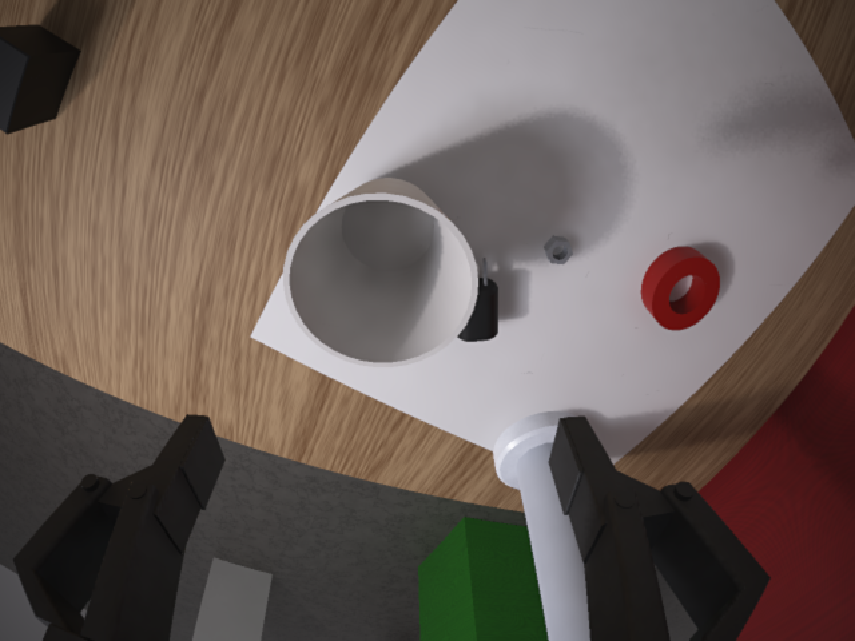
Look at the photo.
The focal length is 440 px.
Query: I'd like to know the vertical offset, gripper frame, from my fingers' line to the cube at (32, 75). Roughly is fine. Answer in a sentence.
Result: You need 13 cm up.
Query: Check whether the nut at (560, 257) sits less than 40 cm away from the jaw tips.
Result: Yes
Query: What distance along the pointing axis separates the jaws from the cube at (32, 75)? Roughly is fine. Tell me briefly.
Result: About 13 cm, forward only.
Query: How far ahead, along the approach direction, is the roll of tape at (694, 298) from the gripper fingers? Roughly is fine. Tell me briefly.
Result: Estimated 18 cm.
